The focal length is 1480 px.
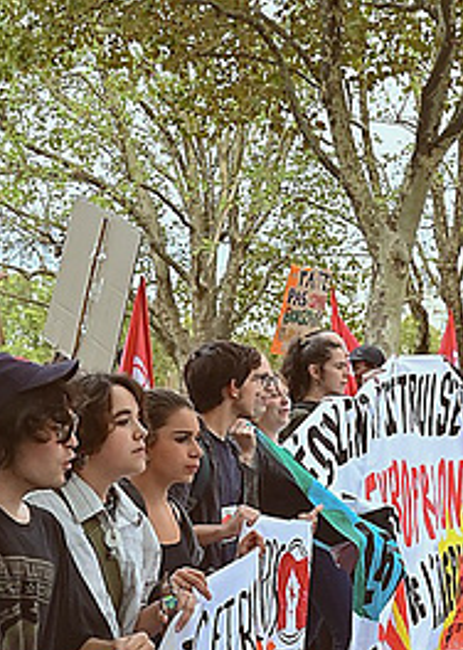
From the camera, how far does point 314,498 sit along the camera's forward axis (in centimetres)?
540

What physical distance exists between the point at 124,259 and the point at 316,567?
149 cm

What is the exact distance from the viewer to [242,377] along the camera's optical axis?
514cm

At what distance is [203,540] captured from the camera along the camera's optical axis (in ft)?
15.6

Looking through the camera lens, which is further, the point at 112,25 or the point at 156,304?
the point at 156,304

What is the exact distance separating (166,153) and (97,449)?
70.5 feet

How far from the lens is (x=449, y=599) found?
786 centimetres

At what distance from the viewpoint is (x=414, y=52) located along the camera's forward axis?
1642 cm

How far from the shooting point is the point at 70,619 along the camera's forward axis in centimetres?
332

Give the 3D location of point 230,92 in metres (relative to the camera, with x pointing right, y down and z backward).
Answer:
(-0.01, -2.54, -16.56)

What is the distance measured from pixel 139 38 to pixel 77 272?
1009 centimetres

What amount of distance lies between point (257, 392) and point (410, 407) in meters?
2.02

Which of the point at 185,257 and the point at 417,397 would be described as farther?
the point at 185,257

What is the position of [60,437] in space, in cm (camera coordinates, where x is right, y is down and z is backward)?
(-38, 25, -329)

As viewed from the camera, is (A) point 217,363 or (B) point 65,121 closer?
(A) point 217,363

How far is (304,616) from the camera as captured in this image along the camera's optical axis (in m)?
4.79

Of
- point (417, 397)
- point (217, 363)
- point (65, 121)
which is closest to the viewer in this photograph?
point (217, 363)

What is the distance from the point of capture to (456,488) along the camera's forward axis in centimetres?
803

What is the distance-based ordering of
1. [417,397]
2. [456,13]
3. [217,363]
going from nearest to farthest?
[217,363] → [417,397] → [456,13]

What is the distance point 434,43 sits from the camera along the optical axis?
15.8 metres

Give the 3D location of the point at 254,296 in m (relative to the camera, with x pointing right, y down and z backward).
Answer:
(0.41, -0.49, -26.17)

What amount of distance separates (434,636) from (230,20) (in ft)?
31.4

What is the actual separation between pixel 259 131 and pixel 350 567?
18377 millimetres
